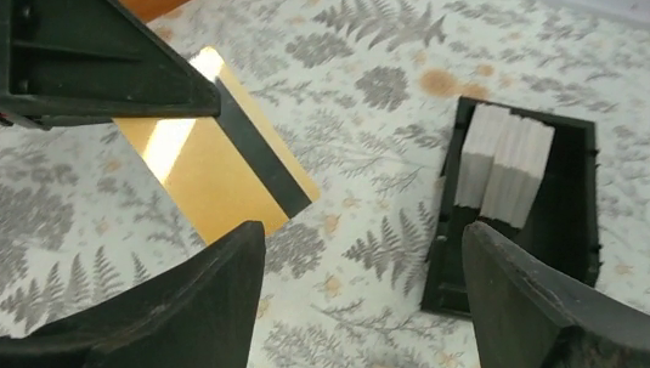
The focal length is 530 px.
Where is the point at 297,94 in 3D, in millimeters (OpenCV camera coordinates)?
(-29, -96, 560)

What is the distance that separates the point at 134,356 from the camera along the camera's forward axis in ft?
0.230

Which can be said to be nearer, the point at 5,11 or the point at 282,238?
the point at 5,11

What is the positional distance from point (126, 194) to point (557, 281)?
0.465 metres

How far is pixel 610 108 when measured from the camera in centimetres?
53.9

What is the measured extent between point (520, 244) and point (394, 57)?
0.251 metres

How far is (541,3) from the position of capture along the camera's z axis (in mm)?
627

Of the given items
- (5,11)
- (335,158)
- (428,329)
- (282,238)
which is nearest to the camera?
(5,11)

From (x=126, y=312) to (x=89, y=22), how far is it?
0.176 metres

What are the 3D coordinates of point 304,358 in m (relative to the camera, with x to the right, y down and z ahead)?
(-0.015, 0.138, 0.421)

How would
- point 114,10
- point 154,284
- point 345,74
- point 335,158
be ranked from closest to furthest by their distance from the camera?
1. point 154,284
2. point 114,10
3. point 335,158
4. point 345,74

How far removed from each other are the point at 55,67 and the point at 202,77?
0.188 feet

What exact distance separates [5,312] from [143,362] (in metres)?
0.451

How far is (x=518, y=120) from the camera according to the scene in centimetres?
42.5

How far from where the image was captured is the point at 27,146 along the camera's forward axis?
20.99 inches

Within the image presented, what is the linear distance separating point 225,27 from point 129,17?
1.330ft

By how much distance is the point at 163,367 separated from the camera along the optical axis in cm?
8.0

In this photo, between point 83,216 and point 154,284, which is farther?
point 83,216

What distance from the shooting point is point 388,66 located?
0.577 meters

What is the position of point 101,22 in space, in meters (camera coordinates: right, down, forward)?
(-0.093, -0.068, 0.224)

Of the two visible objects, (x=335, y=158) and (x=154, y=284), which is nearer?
(x=154, y=284)

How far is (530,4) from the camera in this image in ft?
2.053

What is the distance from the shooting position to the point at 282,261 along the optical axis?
1.520ft
